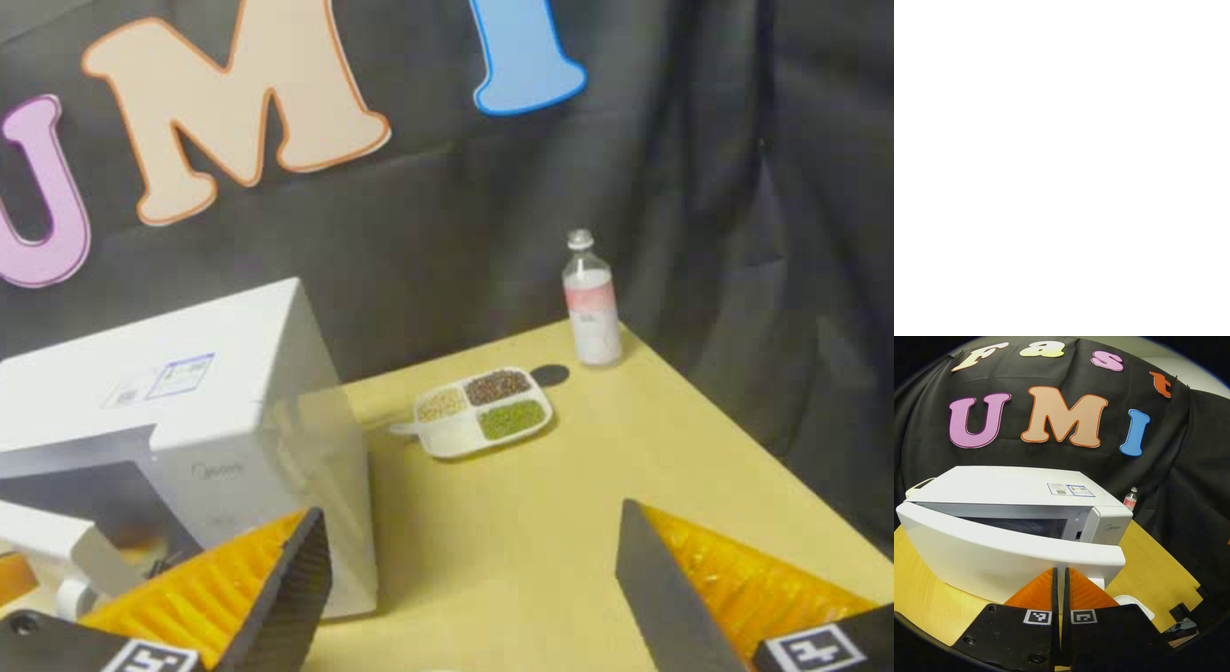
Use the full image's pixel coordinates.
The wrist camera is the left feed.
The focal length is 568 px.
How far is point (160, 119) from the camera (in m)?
0.648
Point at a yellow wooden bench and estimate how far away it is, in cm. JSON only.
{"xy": [550, 552], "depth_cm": 43.0}
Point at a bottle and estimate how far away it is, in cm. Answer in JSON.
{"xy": [591, 299], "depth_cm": 66.1}
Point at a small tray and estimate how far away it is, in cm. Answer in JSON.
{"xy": [483, 409], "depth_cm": 65.5}
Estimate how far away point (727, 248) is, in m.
0.860
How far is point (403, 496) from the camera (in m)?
0.550
